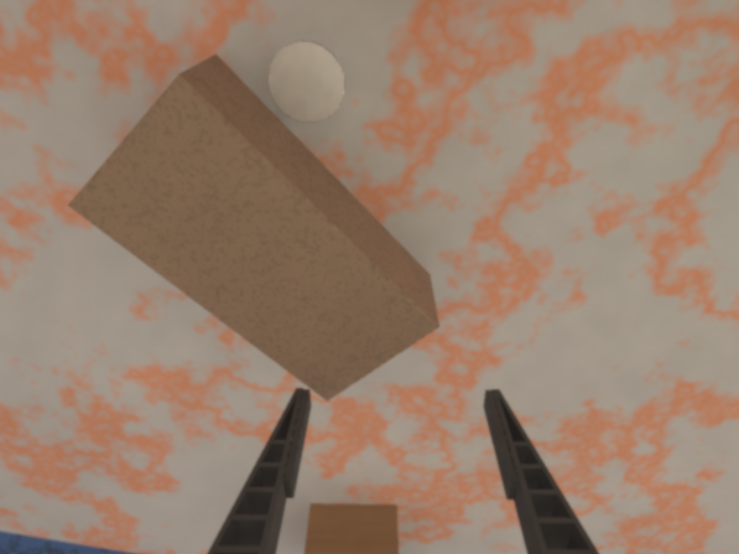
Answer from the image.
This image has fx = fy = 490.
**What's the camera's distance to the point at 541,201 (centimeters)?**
18.1

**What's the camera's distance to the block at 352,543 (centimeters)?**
26.1

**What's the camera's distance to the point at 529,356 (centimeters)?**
22.1

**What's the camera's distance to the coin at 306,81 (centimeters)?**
15.8

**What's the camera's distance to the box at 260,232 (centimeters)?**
14.9

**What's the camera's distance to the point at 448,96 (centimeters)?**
16.2

